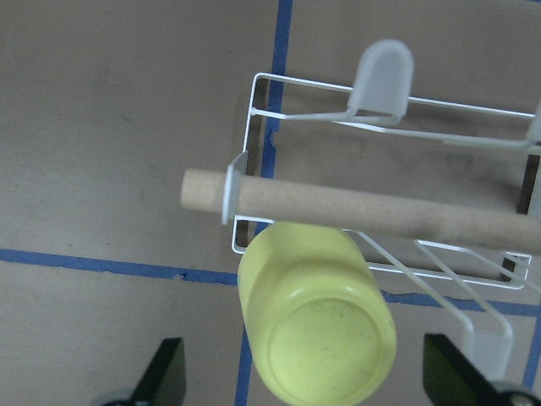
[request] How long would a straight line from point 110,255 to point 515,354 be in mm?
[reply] around 339 mm
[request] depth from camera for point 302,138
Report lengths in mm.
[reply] around 293 mm
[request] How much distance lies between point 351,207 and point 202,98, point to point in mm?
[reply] around 195 mm
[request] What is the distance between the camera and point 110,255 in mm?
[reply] around 306 mm
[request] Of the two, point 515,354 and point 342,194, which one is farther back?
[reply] point 515,354
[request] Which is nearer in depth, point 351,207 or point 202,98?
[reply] point 351,207
